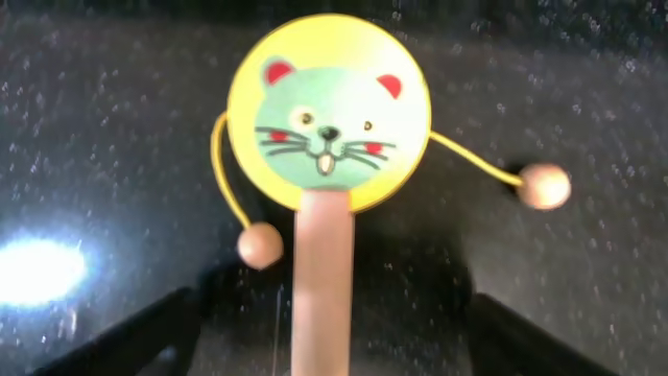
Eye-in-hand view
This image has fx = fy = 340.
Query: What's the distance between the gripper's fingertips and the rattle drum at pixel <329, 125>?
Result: The rattle drum at pixel <329, 125> lies roughly 0.050 m from the fingertips.
